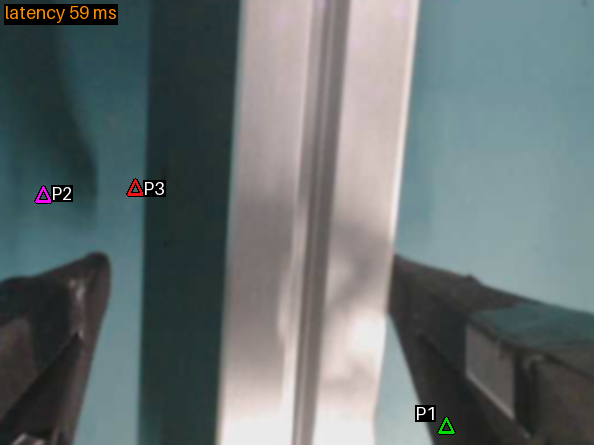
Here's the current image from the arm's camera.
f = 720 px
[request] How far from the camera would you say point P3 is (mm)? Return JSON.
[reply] {"estimate_mm": 185}
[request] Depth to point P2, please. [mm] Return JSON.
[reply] {"estimate_mm": 185}
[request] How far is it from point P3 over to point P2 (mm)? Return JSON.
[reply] {"estimate_mm": 24}
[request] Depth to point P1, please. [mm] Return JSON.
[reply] {"estimate_mm": 133}
